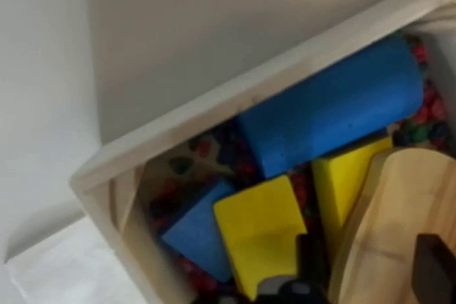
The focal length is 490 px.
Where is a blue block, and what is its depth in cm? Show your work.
Position in the image: (361, 94)
Endpoints: (251, 148), (418, 66)
Size in the image = sqrt((418 - 251)**2 + (148 - 66)**2) = 186 px
True size ~ 6.2 cm
Depth = focal length * true size / size in the image = 490 * 6.2 / 186 = 16.3 cm
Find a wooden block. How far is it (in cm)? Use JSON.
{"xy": [417, 199], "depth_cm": 18.5}
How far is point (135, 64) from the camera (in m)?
0.176
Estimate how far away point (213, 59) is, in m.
0.181
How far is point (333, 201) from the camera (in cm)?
18.1
